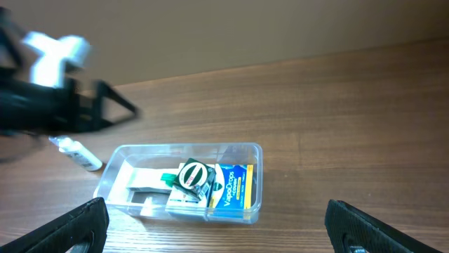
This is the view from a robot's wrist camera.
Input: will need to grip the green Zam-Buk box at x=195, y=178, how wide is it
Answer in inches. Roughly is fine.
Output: approx. 3in
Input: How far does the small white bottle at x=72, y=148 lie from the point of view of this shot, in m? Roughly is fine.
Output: approx. 0.53m
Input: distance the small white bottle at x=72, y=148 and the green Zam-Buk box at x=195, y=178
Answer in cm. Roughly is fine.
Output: approx. 32cm
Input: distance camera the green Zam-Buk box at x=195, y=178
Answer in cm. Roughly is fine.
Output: approx. 44cm
